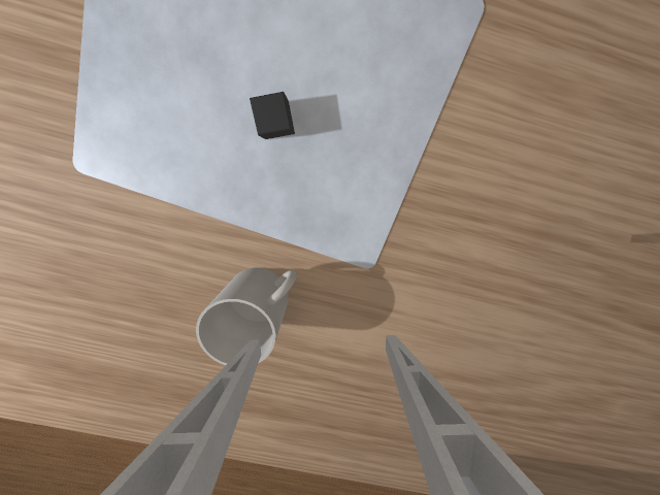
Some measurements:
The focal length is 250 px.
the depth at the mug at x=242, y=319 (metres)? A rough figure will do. 0.36 metres
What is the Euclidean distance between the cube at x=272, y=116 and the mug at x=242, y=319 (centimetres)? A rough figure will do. 26 centimetres
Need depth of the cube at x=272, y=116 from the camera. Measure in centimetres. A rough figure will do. 26 centimetres
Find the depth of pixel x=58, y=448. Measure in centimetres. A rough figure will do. 164 centimetres
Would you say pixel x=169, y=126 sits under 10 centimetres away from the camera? no
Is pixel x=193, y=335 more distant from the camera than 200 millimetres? yes
